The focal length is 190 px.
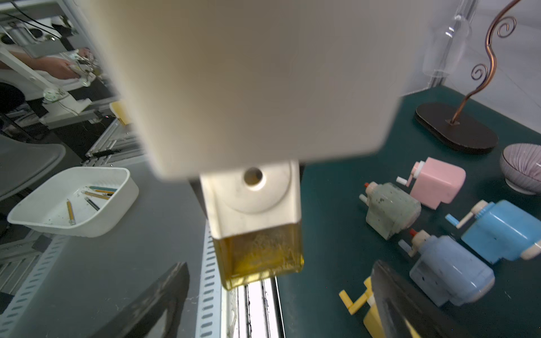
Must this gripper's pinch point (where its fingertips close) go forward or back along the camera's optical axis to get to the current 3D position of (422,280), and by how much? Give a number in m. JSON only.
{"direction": "forward", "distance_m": 0.198}

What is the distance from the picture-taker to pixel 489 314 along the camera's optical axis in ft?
0.90

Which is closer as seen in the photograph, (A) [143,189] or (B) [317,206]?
(B) [317,206]

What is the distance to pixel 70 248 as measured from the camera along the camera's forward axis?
42.3 cm

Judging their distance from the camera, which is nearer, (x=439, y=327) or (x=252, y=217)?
(x=439, y=327)

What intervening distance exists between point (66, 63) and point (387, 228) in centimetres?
133.2

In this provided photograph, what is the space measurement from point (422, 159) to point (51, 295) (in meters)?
0.85

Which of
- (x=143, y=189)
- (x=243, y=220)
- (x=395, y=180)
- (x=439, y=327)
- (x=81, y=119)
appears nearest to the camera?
(x=439, y=327)

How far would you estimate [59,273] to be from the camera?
38.4cm

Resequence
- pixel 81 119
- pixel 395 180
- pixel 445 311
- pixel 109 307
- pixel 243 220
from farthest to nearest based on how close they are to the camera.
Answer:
pixel 81 119 → pixel 395 180 → pixel 109 307 → pixel 445 311 → pixel 243 220

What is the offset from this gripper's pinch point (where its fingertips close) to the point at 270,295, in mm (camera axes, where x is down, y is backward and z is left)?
(154, -223, 12)

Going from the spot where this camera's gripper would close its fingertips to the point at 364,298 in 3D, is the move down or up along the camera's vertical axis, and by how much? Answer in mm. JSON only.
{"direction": "down", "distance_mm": 132}

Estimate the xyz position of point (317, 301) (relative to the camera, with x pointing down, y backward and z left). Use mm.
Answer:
(207, -307, -65)

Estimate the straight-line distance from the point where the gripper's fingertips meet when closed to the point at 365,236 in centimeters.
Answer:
33.4

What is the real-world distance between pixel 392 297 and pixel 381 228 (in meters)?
0.31

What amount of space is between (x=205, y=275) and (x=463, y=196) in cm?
54.9

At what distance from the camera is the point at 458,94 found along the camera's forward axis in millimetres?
682

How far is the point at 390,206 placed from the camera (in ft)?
1.05

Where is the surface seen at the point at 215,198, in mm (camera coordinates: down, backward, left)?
(14, -83, 27)

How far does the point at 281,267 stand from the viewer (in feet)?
0.34

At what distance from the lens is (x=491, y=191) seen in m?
0.41

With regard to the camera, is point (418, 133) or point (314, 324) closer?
point (314, 324)

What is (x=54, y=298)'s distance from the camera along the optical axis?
0.35 m

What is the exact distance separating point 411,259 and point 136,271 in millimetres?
514

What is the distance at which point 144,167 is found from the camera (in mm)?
601

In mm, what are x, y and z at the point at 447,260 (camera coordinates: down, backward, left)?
(121, -255, -228)

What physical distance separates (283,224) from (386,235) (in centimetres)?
33.3
